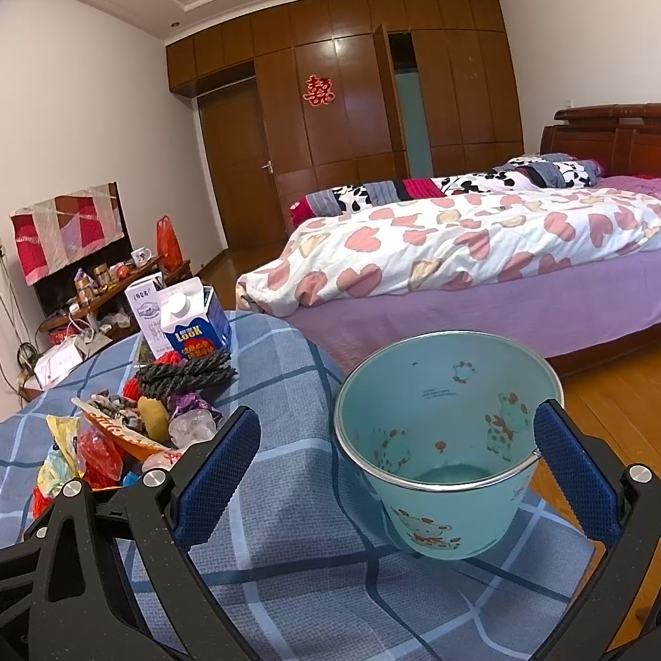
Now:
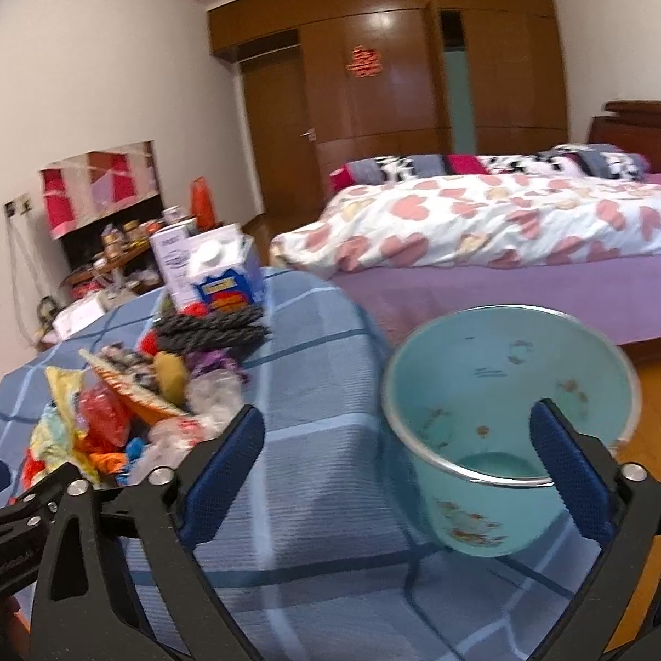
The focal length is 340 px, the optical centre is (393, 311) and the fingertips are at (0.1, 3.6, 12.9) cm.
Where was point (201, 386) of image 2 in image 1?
[180, 425]
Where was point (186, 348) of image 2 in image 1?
[165, 392]
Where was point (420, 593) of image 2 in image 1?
[383, 589]
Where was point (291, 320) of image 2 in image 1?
[253, 361]
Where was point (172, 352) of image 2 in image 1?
[154, 397]
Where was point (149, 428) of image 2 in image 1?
[140, 463]
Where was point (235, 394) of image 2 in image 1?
[210, 429]
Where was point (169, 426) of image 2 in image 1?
[157, 459]
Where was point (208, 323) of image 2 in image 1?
[182, 369]
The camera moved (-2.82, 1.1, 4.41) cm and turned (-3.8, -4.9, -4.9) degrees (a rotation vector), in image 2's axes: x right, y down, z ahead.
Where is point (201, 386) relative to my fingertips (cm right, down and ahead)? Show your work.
Same point in image 1: (180, 425)
Lens distortion: too large to triangulate
Estimated depth ≈ 21.9 cm
Right of the camera ≈ -14.3 cm
Down from the camera ≈ 5.6 cm
From the fingertips = (right, down, depth) - fingertips = (-14.3, 5.6, 21.9) - (0.1, 3.6, 12.9) = (-14.4, 2.0, 9.0) cm
If I closed now, would that point be between the fingertips? no
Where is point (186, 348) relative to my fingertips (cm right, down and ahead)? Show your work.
Same point in image 1: (165, 392)
Lens distortion: too large to triangulate
Estimated depth ≈ 23.6 cm
Right of the camera ≈ -16.7 cm
Down from the camera ≈ 3.0 cm
From the fingertips = (right, down, depth) - fingertips = (-16.7, 3.0, 23.6) - (0.1, 3.6, 12.9) = (-16.8, -0.6, 10.7) cm
If I closed now, would that point be between the fingertips? no
